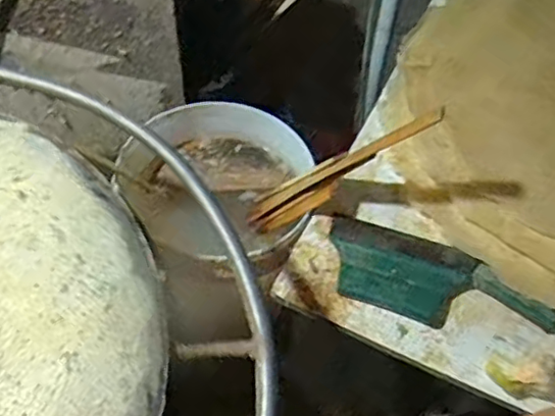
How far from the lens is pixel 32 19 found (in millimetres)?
936

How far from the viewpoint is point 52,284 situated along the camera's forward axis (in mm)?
578

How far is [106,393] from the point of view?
0.53 metres

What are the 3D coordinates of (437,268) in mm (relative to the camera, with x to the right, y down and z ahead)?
(207, 79, 817)

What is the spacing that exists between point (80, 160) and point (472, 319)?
504mm

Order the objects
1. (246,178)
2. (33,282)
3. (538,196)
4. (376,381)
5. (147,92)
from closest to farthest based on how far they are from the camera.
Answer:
(33,282), (538,196), (246,178), (147,92), (376,381)

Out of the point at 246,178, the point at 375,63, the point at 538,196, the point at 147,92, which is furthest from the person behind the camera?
the point at 375,63

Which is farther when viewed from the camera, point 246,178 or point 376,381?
point 376,381

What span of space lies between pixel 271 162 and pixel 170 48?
0.824ft

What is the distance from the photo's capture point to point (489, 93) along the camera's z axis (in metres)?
0.99

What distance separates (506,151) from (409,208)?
17.0 cm

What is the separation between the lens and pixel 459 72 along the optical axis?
987 mm

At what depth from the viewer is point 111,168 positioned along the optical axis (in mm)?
851

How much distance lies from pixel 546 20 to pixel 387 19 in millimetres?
452

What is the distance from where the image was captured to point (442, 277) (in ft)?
2.67

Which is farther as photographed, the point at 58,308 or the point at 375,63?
the point at 375,63

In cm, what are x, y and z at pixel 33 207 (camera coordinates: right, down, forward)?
(-23.9, -0.1, 62.4)

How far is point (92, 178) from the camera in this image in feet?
2.14

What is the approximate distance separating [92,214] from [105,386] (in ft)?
0.57

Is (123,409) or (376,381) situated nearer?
(123,409)

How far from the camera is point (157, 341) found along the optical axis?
0.56 m

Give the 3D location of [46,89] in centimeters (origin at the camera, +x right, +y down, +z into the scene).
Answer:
(-27.5, -14.2, 76.0)

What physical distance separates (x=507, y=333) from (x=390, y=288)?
0.16 meters
